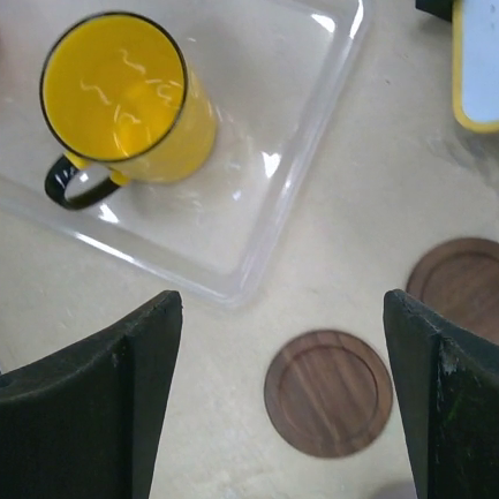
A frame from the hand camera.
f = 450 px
[request] Toward the yellow cup at column 128, row 108, does the dark brown coaster at column 327, row 382 need to move up or down in the image?
[reply] Up.
[request] Would the robot find the dark brown coaster at column 327, row 382 too wide for its fingers, which open to 5 cm? Write 1 for yes and 0 for no.
[reply] 1
[request] Which direction, right or left, gets the yellow cup at column 128, row 108 over to the dark brown coaster at column 327, row 382?
[reply] Right.
